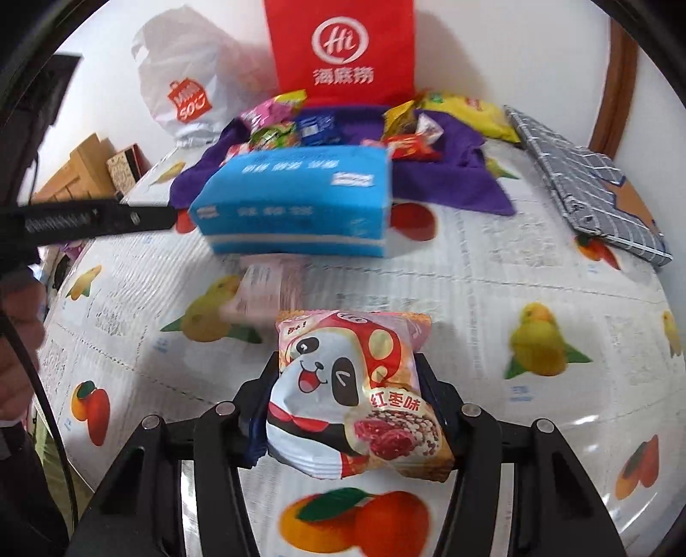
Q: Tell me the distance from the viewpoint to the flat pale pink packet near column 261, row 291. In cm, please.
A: 17.0 centimeters or so.
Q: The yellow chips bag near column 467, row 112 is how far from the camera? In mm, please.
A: I'd say 333 millimeters.
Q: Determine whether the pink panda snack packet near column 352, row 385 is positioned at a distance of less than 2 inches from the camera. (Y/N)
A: N
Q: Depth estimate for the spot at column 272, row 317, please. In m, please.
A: Roughly 0.162 meters.
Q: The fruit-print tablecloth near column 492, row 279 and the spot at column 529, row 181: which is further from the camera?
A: The spot at column 529, row 181, I'd say.
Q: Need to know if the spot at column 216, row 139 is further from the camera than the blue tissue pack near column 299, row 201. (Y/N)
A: Y
